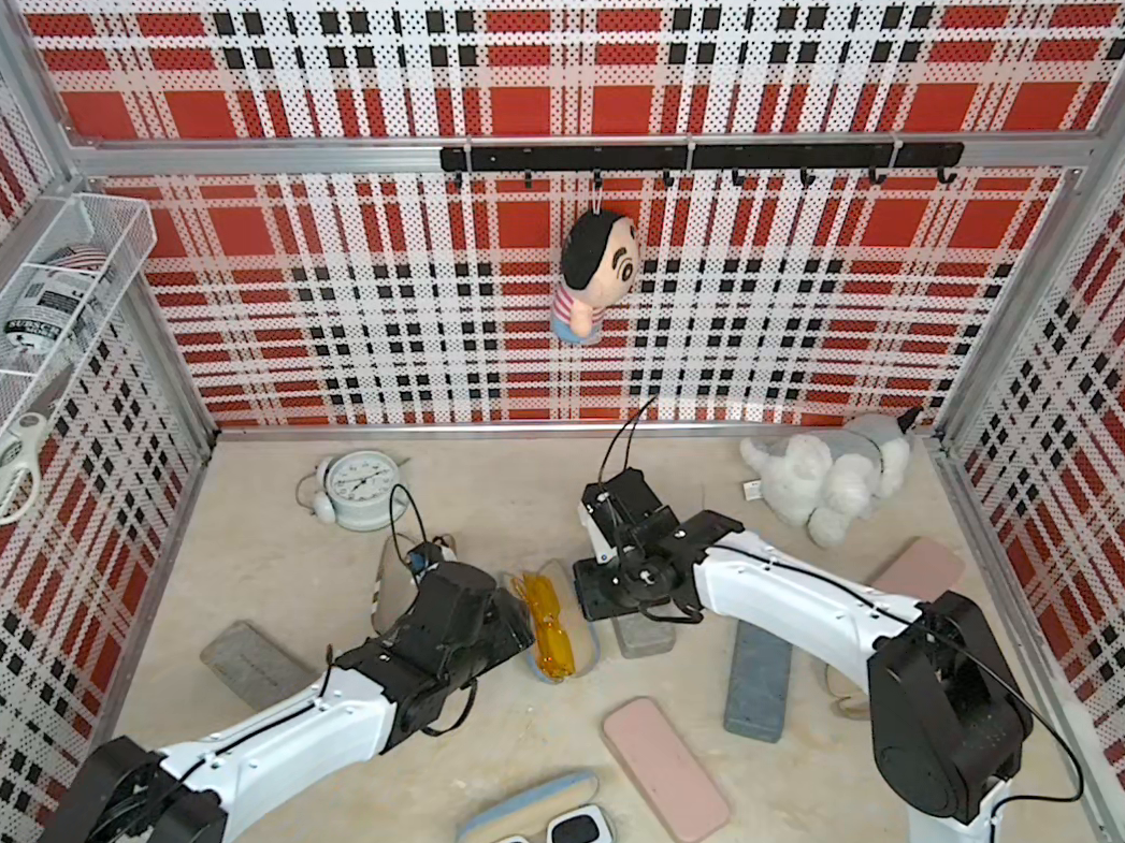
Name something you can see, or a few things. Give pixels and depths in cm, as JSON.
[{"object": "pink open glasses case", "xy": [679, 788], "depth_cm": 85.8}, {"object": "white plush toy", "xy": [804, 481], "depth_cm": 105.2}]
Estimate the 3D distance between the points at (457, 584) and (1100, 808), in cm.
78.0
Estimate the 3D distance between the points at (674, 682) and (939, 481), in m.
0.548
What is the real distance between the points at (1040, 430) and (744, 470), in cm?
39.3
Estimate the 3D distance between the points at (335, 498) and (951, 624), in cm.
80.6
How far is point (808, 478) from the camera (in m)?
1.045
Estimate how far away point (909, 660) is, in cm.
50.6
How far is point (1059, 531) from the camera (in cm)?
102.4
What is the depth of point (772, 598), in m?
0.603
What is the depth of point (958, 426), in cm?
123.4
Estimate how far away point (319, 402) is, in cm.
125.4
